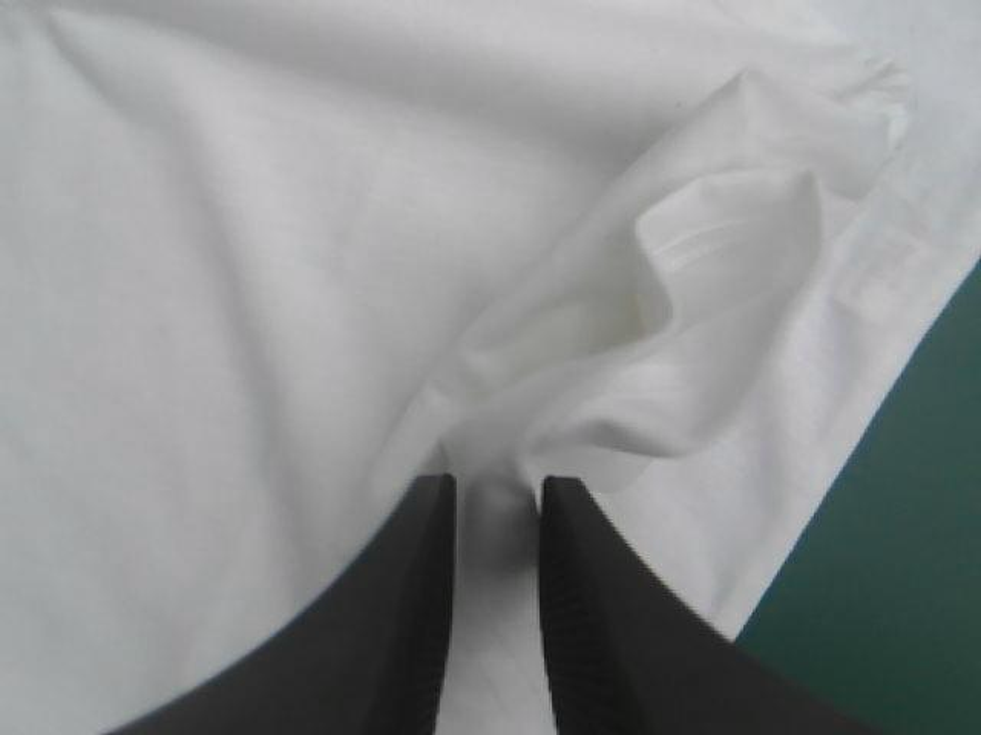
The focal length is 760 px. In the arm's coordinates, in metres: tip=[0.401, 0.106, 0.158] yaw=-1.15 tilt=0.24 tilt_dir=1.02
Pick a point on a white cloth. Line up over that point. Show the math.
White cloth: at (331, 248)
Spot straight below the gripper: (533, 409)
Error right in the picture ~ -0.052 m
Error up in the picture ~ 0.040 m
Picture right, in the arm's axes = (cos(yaw), sin(yaw)) = (cos(-1.15), sin(-1.15)) = (0.408, -0.913)
Picture up, in the arm's axes = (-sin(yaw), cos(yaw)) = (0.913, 0.408)
Move = error right * picture right + error up * picture up = -0.052 * (0.408, -0.913) + 0.040 * (0.913, 0.408) = (0.015, 0.064) m
New position = tip + move = (0.401, 0.106) + (0.015, 0.064) = (0.416, 0.170) m
Distance to move = sqrt(0.015**2 + 0.064**2) = 0.066 m
Lined up already (within 0.02 m)? 0.066 >= 0.02, so no
